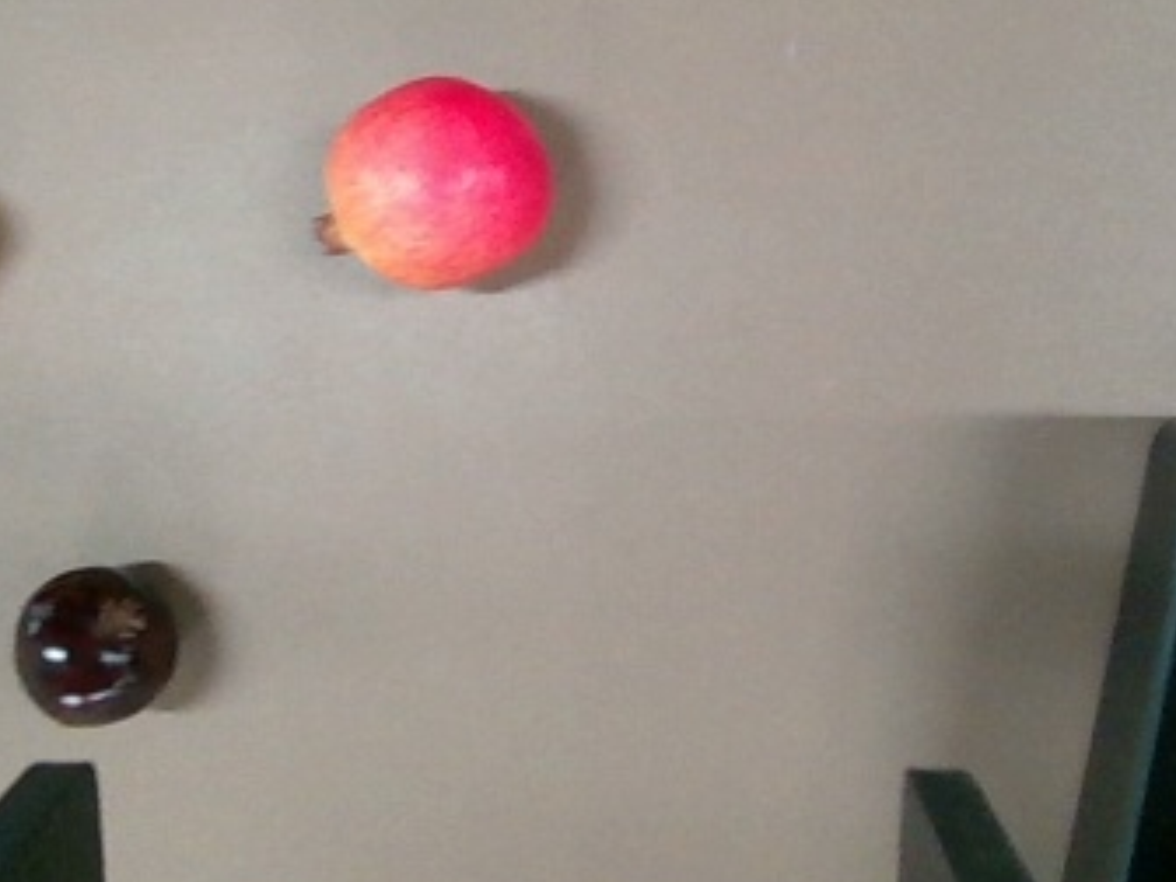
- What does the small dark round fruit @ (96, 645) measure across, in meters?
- Approx. 0.059 meters.
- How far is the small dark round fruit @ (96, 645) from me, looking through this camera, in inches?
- Approx. 20.0 inches.
